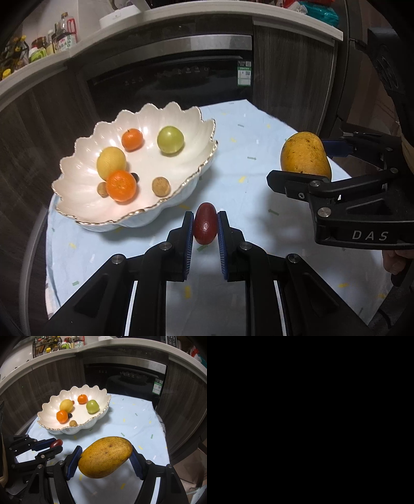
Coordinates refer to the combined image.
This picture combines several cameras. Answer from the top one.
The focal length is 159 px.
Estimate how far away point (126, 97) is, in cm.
46.6
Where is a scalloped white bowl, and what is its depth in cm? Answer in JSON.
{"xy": [207, 160], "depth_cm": 18.0}
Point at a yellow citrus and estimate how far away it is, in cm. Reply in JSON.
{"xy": [111, 161], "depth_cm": 21.4}
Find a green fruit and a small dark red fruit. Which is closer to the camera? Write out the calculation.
Green fruit: at (171, 140), depth ≈ 25.5 cm
Small dark red fruit: at (205, 227), depth ≈ 10.8 cm
Depths: 10.8 < 25.5
Closer to the camera: small dark red fruit
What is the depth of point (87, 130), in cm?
49.4
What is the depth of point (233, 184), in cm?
23.0
